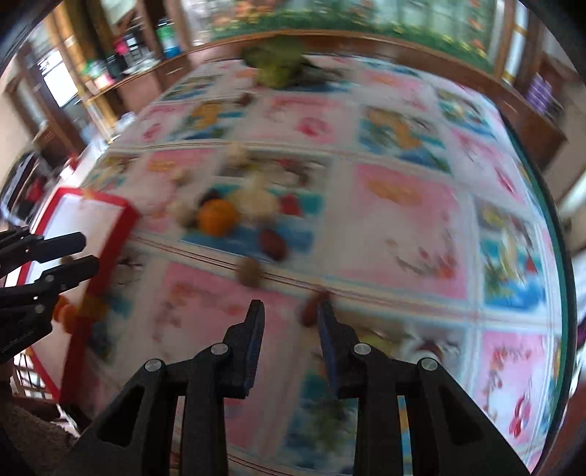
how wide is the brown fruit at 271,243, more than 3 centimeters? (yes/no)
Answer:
no
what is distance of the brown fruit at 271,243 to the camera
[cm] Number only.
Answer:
17
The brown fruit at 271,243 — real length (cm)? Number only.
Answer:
3
